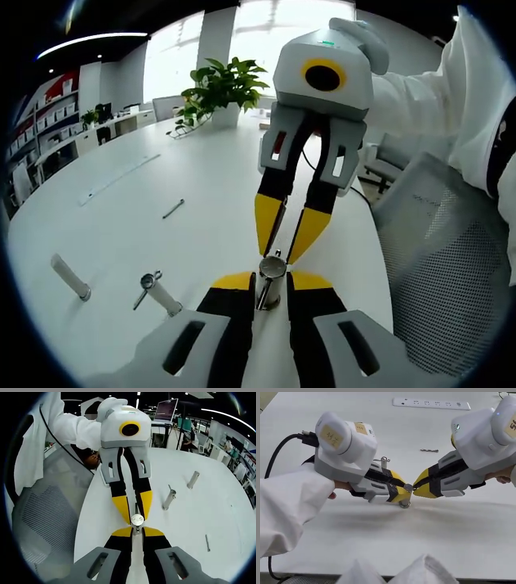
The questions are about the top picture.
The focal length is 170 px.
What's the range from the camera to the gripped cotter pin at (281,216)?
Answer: 0.134 meters
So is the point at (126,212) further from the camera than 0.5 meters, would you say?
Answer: No
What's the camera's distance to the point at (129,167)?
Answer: 0.387 meters
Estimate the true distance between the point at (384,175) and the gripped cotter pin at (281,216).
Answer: 1.672 meters
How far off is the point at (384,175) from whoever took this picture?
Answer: 1.305 meters
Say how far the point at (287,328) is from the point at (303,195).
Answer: 0.238 meters
